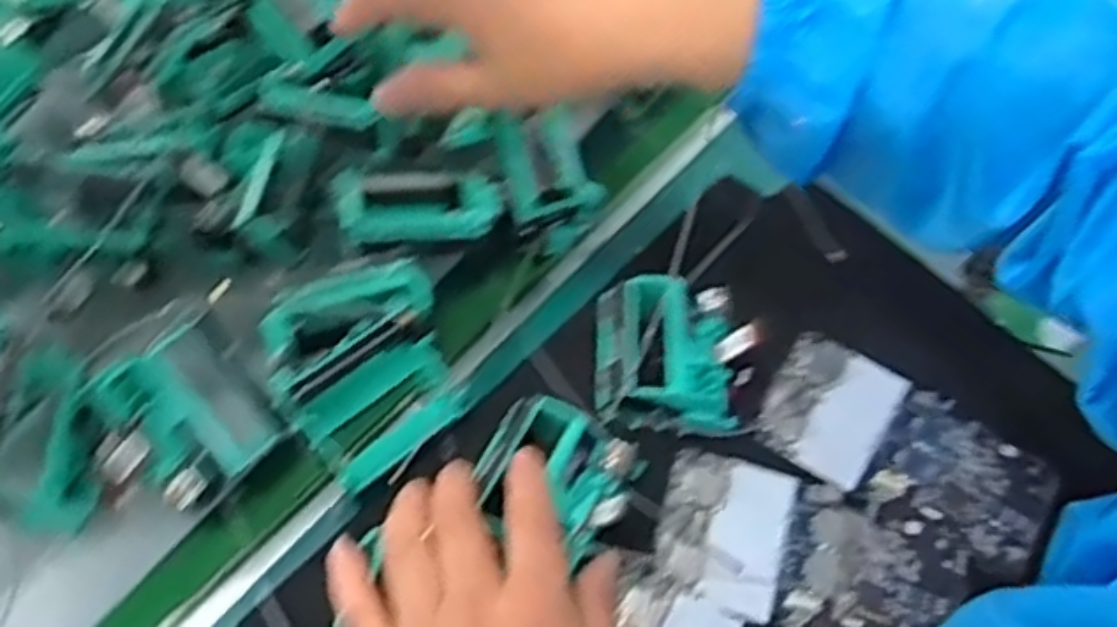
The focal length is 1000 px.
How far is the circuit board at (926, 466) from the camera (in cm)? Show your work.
Edge pixels: (785, 491), (1057, 491)
Physical span: about 12.6 cm
Span in the image = 1057 - 785 = 272 px
Depth = focal length * physical span / span in the image = 1000 * 12.6 / 272 = 46.3 cm
